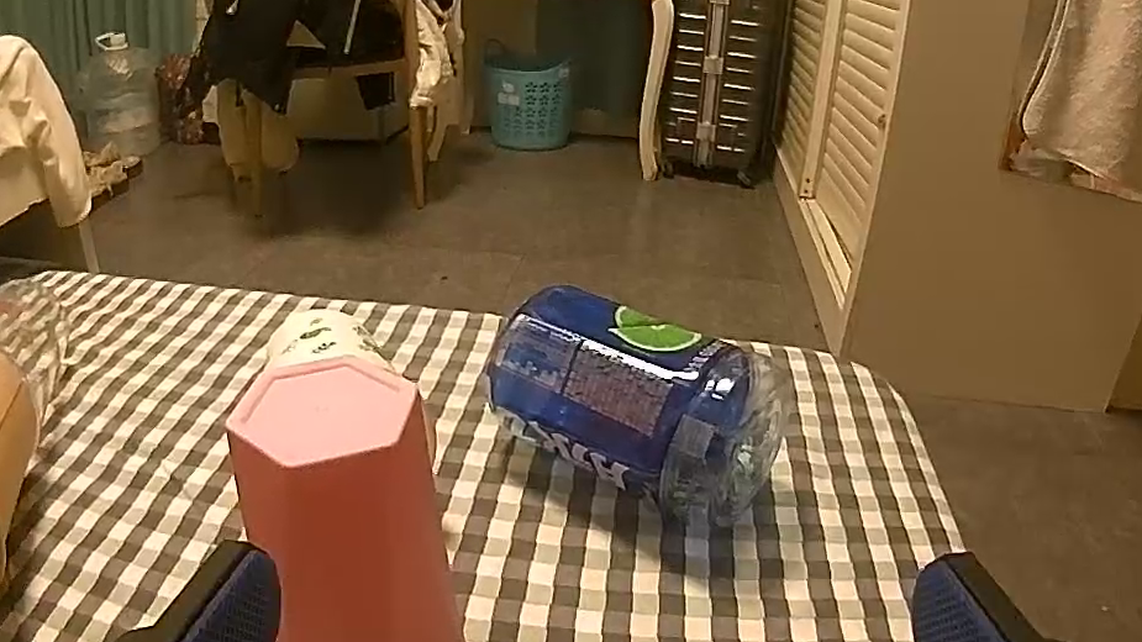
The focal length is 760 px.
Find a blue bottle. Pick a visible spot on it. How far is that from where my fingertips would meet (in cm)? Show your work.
Where the fingertips would meet: at (606, 539), depth ~ 12.9 cm
Blue bottle: at (672, 414), depth ~ 26.4 cm
Ahead = object depth - fingertip depth = 26.4 - 12.9 = 13.5 cm
Right of the fingertips ~ 2.4 cm
Down from the fingertips ~ -0.7 cm
Total distance = sqrt(ahead**2 + right**2 + down**2) = sqrt(13.5**2 + 2.4**2 + (-0.7)**2) = 13.7 cm
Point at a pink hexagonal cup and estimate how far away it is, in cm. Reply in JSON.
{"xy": [329, 441], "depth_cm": 17.5}
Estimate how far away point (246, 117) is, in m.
1.835
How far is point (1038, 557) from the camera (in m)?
0.962
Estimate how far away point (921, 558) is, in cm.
27.9
